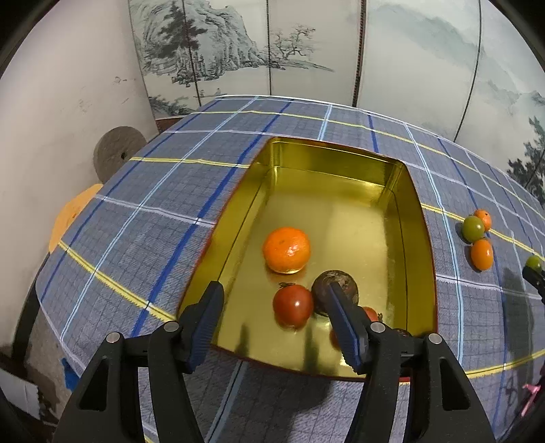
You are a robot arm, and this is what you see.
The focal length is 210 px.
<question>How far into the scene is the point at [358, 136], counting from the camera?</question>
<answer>349 millimeters</answer>
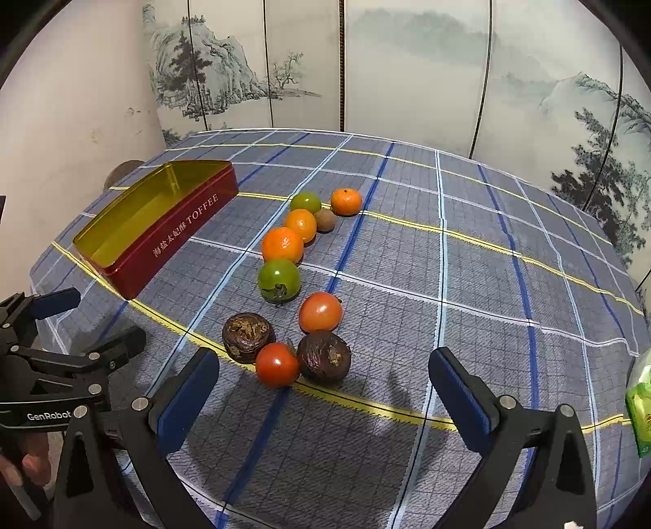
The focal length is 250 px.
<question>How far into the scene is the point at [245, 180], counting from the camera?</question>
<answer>381 millimeters</answer>
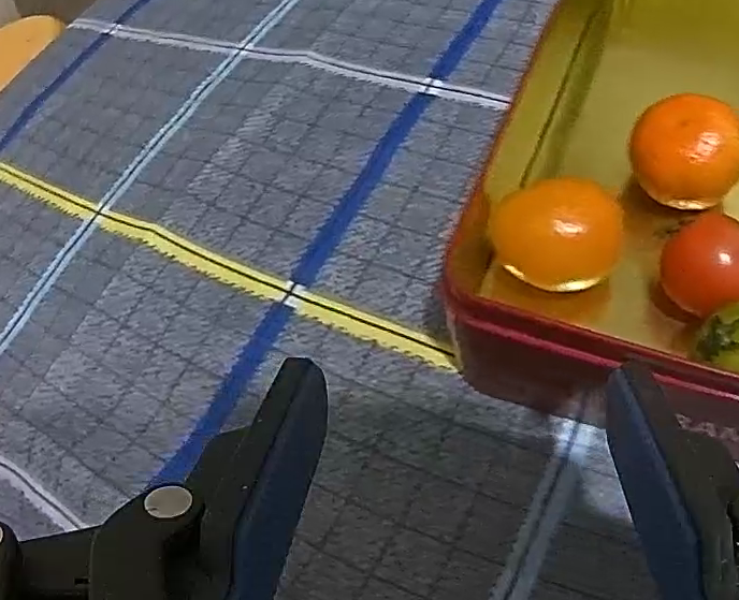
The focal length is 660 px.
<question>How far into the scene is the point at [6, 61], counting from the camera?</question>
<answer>661 millimeters</answer>
